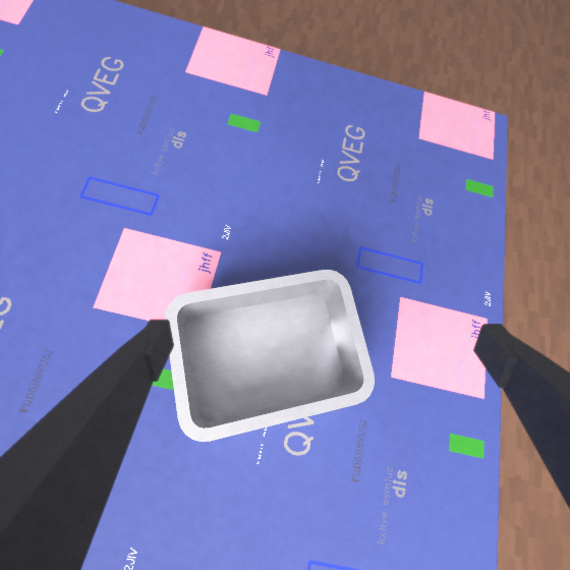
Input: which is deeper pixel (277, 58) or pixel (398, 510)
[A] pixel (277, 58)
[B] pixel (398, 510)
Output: A
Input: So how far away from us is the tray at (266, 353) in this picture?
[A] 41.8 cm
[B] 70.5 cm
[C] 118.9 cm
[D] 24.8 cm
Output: D
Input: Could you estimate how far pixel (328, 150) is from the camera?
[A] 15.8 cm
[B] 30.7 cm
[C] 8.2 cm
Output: B
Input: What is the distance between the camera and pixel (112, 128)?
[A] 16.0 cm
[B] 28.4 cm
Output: B
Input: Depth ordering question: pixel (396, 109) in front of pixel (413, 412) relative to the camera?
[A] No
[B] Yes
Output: A
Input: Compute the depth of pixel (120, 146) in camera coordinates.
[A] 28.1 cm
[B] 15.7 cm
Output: A
